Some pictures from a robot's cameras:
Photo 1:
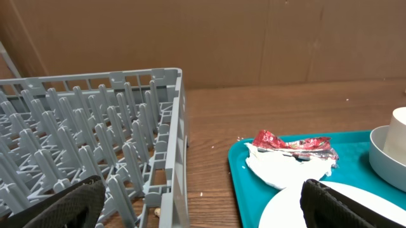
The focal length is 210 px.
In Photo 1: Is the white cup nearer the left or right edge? right
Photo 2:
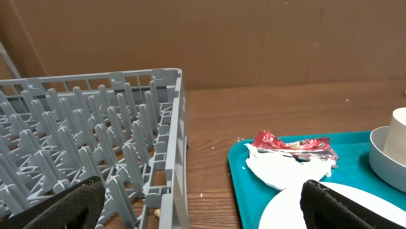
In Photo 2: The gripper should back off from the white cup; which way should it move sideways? left
